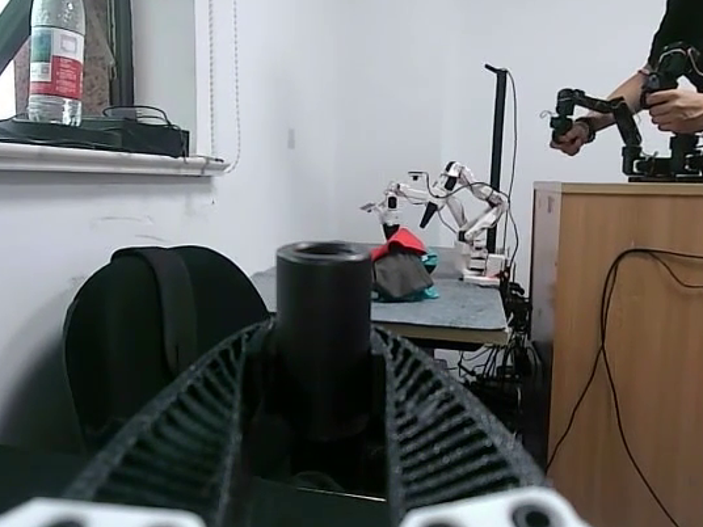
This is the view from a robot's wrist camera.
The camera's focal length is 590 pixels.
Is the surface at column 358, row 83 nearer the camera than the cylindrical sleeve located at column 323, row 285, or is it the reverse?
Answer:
cylindrical sleeve located at column 323, row 285
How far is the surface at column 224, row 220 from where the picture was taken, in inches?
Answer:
48.9
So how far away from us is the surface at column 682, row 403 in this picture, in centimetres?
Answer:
120.9
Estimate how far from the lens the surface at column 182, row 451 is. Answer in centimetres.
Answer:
9.5
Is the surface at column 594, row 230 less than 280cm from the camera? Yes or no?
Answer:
Yes
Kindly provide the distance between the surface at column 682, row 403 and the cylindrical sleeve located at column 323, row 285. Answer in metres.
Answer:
1.312
